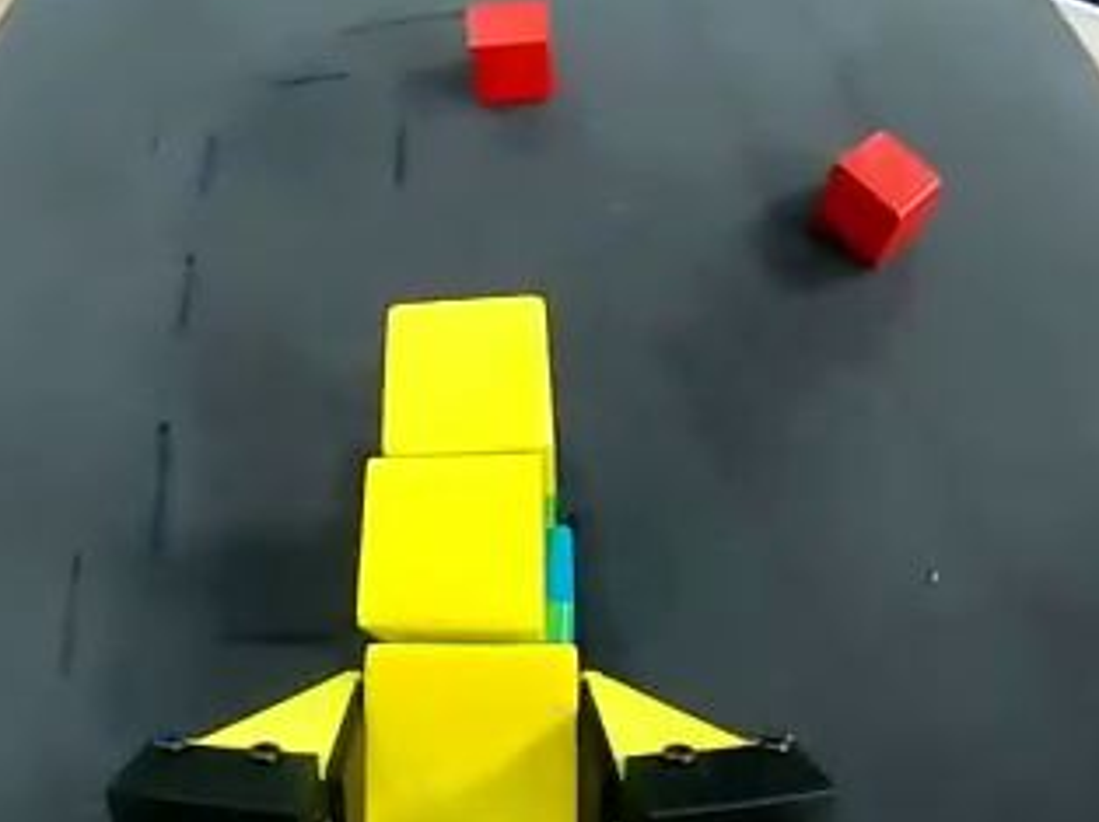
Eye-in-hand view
If the red cube seen at [880, 194] were pushed sideways until it fit snugly against the end yellow cube seen at [470, 362], which way would it travel in the photo, right or left?
a: right
b: left

b

Copying the photo's arrangement of the end yellow cube seen at [470, 362] and the red cube seen at [880, 194] onto a shelf, which side would the red cube seen at [880, 194] occupy, right or left?
a: right
b: left

a

If the camera focused exactly on the red cube seen at [880, 194], would the end yellow cube seen at [470, 362] be blurred because it lies behind the focus or in front of the focus?
a: behind the focus
b: in front of the focus

b

If the picture were mirrored top-to-bottom, would the end yellow cube seen at [470, 362] then sit nearer the top edge than the red cube seen at [880, 194]?
a: yes
b: no

a

A laser rangefinder at the camera fires one pulse that strikes both the red cube seen at [880, 194] and the end yellow cube seen at [470, 362]. Does the reflection off the red cube seen at [880, 194] come back later?
a: yes
b: no

a

